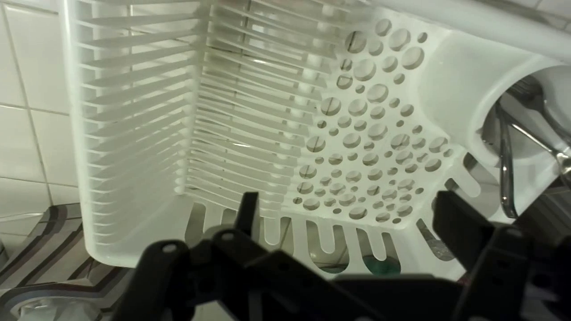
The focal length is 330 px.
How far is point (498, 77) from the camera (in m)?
0.263
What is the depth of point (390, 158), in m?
0.434
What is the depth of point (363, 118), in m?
0.397
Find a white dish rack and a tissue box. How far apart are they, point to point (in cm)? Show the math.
White dish rack: at (312, 101), depth ≈ 38.1 cm
Tissue box: at (50, 270), depth ≈ 36.3 cm
Offset across the image ≈ 34.8 cm
Depth offset = 38.1 - 36.3 = 1.8 cm
Total distance = √(offset across the image² + depth offset²) = √(34.8² + 1.8²) = 34.8 cm
